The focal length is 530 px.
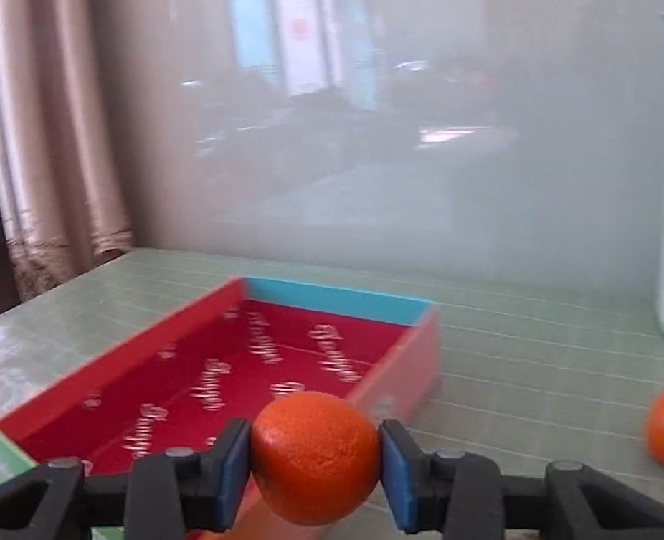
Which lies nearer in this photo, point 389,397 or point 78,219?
point 389,397

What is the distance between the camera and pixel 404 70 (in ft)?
1.668

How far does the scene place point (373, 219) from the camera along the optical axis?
582 mm

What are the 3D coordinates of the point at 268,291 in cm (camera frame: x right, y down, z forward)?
(-4.9, 1.7, 41.4)

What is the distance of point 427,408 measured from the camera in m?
0.328

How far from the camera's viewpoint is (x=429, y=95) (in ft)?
1.648

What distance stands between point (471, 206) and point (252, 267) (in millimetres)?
256

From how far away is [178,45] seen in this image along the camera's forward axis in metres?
0.654

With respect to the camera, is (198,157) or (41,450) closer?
(41,450)

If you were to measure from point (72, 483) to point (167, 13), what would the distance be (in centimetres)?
71.4

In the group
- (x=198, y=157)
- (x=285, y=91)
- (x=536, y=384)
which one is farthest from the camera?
(x=198, y=157)

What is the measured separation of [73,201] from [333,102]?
17.45 inches

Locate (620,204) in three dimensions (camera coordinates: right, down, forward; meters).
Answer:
(0.261, -0.063, 0.432)

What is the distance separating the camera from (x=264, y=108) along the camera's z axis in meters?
0.614

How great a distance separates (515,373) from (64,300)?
50.2 cm

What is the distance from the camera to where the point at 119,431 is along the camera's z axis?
1.053ft

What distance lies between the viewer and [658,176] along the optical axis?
1.324ft

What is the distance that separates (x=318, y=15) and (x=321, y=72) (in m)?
0.066

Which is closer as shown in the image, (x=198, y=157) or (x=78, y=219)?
(x=198, y=157)

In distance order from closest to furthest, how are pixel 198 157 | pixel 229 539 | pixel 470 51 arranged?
1. pixel 229 539
2. pixel 470 51
3. pixel 198 157

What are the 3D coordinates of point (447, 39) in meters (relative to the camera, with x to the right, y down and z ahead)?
(0.111, -0.222, 0.473)

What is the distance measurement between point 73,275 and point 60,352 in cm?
35.4

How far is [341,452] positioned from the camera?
0.355 ft
